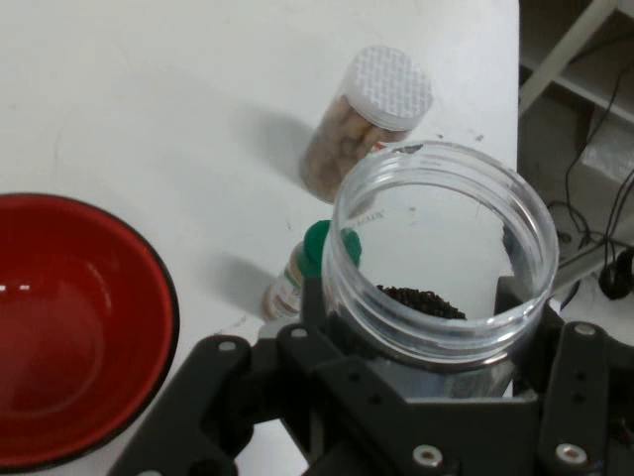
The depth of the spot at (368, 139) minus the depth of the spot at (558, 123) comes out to -113.7 centimeters.
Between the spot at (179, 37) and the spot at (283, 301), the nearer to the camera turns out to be the spot at (283, 301).
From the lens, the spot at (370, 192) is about 18.2 centimeters away.
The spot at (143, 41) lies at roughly 51.9 centimeters from the camera.
